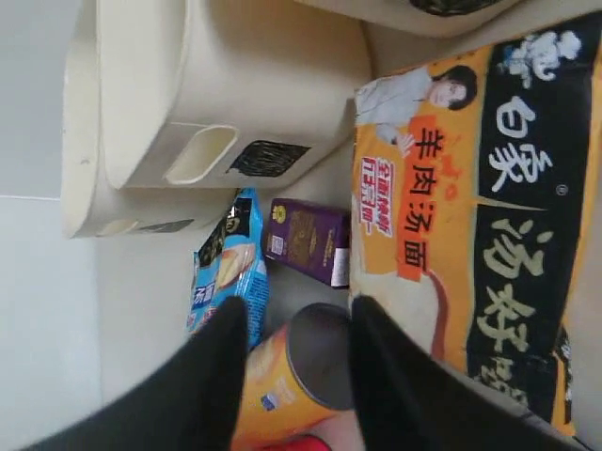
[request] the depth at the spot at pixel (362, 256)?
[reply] 27.4 centimeters
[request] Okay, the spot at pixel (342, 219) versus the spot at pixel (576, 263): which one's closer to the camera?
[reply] the spot at pixel (576, 263)
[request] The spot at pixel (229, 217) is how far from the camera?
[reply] 41.5 centimeters
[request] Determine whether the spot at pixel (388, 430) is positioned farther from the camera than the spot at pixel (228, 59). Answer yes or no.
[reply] no
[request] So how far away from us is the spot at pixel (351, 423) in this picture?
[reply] 32.7 centimeters
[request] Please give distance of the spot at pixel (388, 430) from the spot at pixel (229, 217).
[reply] 32.7 centimeters
